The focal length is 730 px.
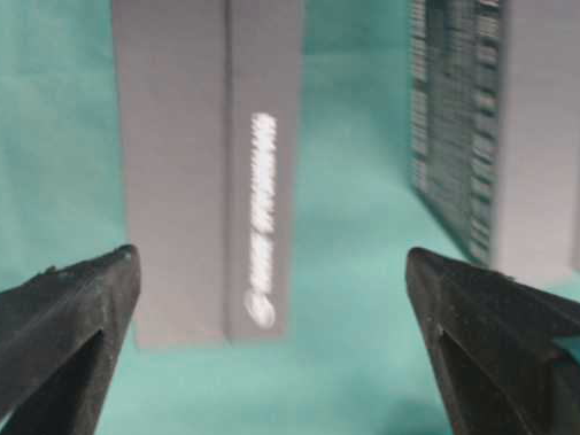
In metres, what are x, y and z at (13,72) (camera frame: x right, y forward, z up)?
(-0.109, 0.285, 0.057)

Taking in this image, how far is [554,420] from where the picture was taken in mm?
93

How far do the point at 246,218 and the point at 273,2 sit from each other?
67 mm

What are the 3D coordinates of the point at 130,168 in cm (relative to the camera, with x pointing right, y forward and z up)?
(-4.8, 21.8, 1.5)

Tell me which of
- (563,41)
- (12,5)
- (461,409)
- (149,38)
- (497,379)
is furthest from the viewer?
(12,5)

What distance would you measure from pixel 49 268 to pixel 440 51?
0.188 m

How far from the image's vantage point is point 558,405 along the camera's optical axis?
0.303ft

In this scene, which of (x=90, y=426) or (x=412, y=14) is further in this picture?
(x=412, y=14)

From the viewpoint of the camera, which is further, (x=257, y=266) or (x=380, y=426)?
(x=380, y=426)

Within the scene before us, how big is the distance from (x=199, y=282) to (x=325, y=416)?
0.604ft

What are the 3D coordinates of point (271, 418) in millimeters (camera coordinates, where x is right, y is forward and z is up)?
(-10, 387, -107)

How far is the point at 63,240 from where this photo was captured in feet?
1.052

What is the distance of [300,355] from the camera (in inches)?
14.68

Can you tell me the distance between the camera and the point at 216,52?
20.7 cm

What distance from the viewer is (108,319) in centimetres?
14.4

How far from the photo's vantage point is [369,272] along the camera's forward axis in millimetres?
360

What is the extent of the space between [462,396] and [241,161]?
0.366 feet

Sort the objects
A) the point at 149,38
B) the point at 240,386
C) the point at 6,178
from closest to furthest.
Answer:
1. the point at 149,38
2. the point at 6,178
3. the point at 240,386

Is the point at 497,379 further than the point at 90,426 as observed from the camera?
No

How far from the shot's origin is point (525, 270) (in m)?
0.271

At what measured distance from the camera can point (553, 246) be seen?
10.57 inches

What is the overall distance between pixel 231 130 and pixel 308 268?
14.6 centimetres
